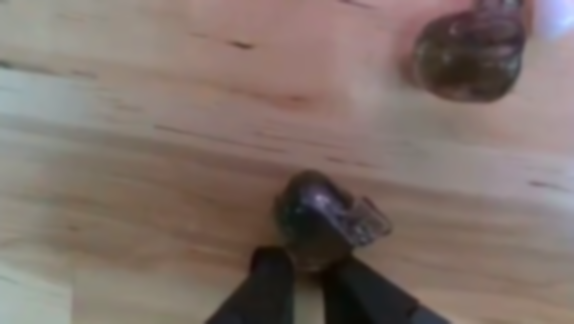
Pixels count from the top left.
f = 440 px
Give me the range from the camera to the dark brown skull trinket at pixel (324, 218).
0.099 m
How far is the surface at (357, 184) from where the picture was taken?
0.102 m
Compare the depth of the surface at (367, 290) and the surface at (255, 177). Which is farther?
The surface at (255, 177)
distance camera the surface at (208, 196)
0.100 m
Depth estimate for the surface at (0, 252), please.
0.098 m
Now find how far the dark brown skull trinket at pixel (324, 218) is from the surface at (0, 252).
0.076 m
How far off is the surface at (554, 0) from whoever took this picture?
0.096 m
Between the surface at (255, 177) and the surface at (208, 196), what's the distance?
0.011 m
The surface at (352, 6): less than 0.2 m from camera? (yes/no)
Yes
